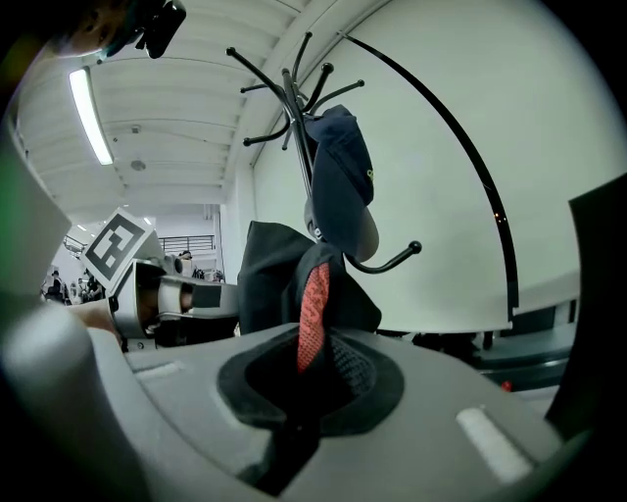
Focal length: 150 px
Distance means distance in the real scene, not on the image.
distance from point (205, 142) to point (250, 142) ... 2.21 m
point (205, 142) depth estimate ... 1.49 m
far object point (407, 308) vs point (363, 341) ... point (407, 308)
